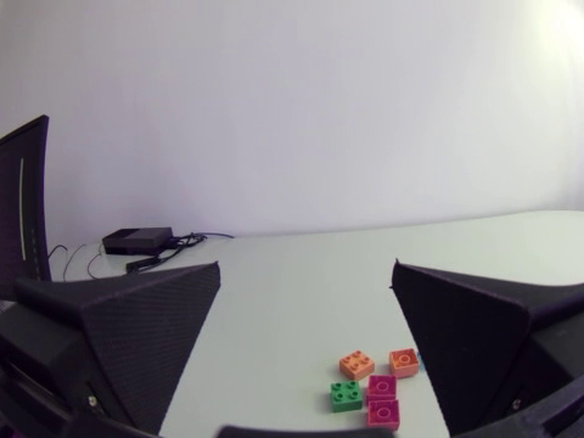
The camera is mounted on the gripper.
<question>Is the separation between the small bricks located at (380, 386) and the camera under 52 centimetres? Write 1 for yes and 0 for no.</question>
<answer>1</answer>
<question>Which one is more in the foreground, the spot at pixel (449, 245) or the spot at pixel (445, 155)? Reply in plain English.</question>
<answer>That's the spot at pixel (449, 245).</answer>
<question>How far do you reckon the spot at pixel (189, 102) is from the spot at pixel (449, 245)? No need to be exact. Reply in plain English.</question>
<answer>Around 83 centimetres.</answer>
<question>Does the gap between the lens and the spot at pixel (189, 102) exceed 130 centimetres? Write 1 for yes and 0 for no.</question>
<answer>0</answer>
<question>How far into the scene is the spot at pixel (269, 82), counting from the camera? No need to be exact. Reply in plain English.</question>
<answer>The camera is 71 centimetres from the spot at pixel (269, 82).</answer>
